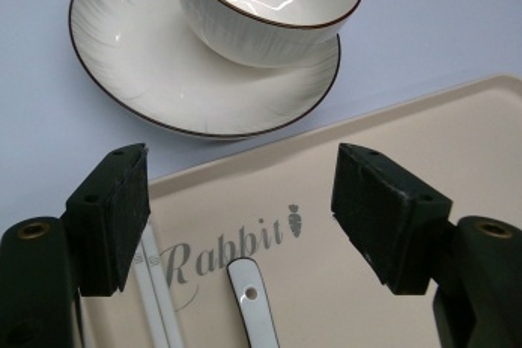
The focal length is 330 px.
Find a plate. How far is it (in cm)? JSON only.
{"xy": [205, 95], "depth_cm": 22.5}
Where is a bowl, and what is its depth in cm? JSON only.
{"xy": [265, 26], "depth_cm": 16.9}
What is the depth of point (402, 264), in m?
0.076
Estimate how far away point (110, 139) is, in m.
0.204
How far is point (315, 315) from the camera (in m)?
0.180
